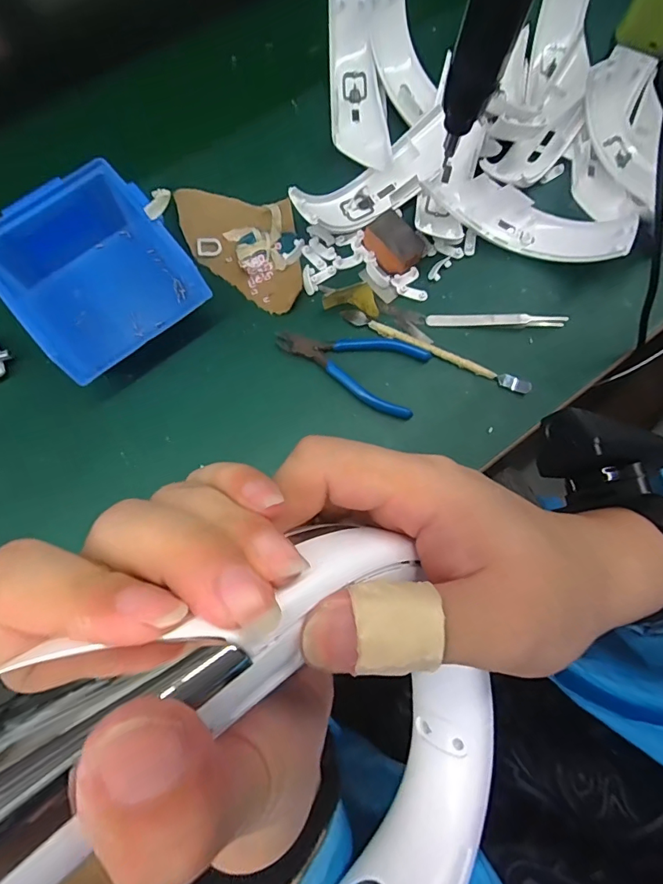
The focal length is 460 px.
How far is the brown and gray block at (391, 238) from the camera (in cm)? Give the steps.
Opposite edges: (376, 219), (414, 266)
Physical span across the line of sight ≈ 5.2 cm
Apparent span = √((414 − 376)² + (266 − 219)²) = 60 px
Depth = focal length × physical span ÷ apparent span = 460 × 5.2 ÷ 60 = 39.9 cm
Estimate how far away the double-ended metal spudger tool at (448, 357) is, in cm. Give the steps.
Opposite edges: (341, 312), (530, 391)
Physical span across the line of sight ≈ 16.9 cm
Apparent span = √((530 − 341)² + (391 − 312)²) = 205 px
Depth = focal length × physical span ÷ apparent span = 460 × 16.9 ÷ 205 = 37.9 cm
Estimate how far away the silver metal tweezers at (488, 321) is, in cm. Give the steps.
Opposite edges: (424, 320), (568, 320)
Physical span across the line of sight ≈ 12.0 cm
Apparent span = 568 − 424 = 144 px
Depth = focal length × physical span ÷ apparent span = 460 × 12.0 ÷ 144 = 38.3 cm
